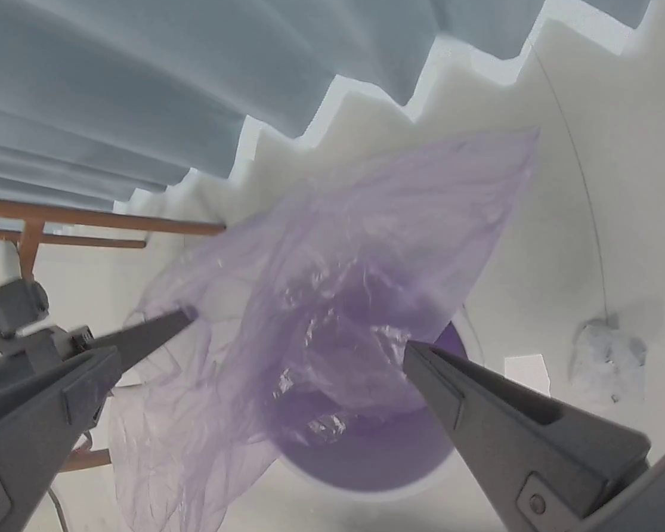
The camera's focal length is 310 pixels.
(1) Between the spot at (82, 189) and the spot at (495, 317), what's closest to the camera?
Solution: The spot at (495, 317).
(2) How far away does the spot at (297, 145) sit from the point where this was shot?
Solution: About 0.551 m.
(3) please estimate depth for the spot at (10, 179)
Solution: About 0.465 m.
(4) I need the depth offset of the spot at (31, 148) relative to the spot at (491, 28), please.
Solution: About 0.049 m.
(5) Find the depth of the spot at (250, 198).
Solution: About 0.610 m.
(6) dist the spot at (297, 145) to the spot at (82, 189)?
Solution: About 0.584 m.
